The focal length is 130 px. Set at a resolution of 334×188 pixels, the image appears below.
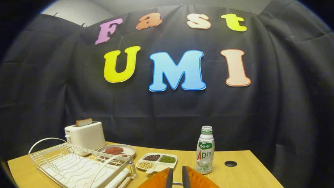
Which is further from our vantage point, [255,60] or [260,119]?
[255,60]

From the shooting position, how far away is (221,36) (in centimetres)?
76.3

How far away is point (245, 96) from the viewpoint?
670mm

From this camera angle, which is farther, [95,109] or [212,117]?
[95,109]

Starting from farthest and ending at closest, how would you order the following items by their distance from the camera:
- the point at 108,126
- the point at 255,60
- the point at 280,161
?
the point at 108,126 > the point at 255,60 > the point at 280,161

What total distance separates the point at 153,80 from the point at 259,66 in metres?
0.701

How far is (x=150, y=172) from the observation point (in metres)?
0.361

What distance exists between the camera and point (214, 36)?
772mm

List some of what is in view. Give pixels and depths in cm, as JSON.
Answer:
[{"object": "table", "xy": [254, 182], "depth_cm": 23.6}, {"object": "empty rack", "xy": [82, 167], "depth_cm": 34.0}]

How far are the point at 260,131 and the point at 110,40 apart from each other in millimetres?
1343

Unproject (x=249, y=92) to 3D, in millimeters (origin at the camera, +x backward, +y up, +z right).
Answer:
(-666, 34, 494)

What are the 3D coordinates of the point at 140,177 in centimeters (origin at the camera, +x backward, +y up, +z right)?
(-34.5, -32.2, -10.1)

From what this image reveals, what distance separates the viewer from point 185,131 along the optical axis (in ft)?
2.366

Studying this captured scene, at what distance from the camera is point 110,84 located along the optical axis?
856 mm

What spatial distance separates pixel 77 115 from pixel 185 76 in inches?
35.01

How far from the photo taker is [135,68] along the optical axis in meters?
0.840

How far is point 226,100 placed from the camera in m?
0.696

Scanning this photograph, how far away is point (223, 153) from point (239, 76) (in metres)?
0.532
